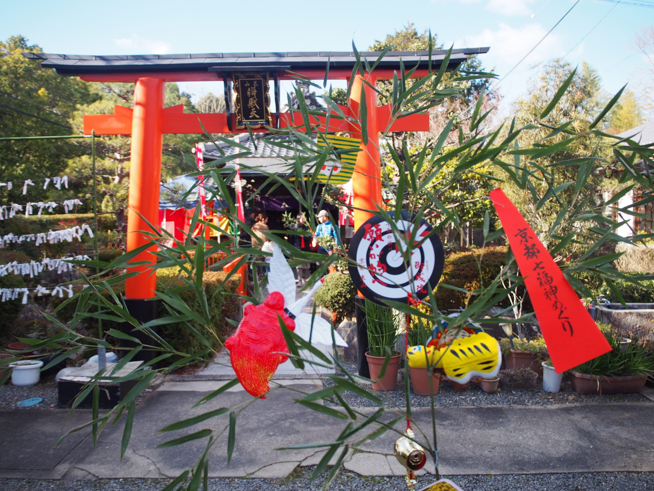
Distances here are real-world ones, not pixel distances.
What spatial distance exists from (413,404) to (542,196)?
4.34 m

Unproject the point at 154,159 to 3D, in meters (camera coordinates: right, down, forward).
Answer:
(-1.84, -0.92, 4.79)

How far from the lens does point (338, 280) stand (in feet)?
19.9

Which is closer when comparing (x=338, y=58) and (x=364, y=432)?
(x=364, y=432)

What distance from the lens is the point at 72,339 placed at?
148 cm

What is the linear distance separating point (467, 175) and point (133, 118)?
4.98 metres

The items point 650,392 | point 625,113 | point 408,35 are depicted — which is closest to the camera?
point 650,392

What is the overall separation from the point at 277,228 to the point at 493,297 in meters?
10.9

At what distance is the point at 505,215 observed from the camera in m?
1.43

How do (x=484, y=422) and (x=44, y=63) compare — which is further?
(x=44, y=63)

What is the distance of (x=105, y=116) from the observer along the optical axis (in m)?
5.08

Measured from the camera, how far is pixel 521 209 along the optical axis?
7.00 m

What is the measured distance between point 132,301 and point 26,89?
10.8 metres

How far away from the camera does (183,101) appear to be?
83.2 feet

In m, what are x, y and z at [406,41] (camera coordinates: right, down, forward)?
(3.30, -8.45, 18.61)

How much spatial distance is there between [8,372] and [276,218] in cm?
1114

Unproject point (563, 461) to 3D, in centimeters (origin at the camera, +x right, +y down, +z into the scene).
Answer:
(158, 144, 299)

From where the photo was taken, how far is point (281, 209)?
1194cm

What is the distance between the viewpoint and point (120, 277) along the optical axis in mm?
1479

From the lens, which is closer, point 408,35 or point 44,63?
point 44,63

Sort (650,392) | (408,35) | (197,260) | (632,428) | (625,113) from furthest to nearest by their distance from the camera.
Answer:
(625,113)
(408,35)
(650,392)
(632,428)
(197,260)

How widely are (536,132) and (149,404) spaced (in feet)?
20.8

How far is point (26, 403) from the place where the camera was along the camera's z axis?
4250 millimetres
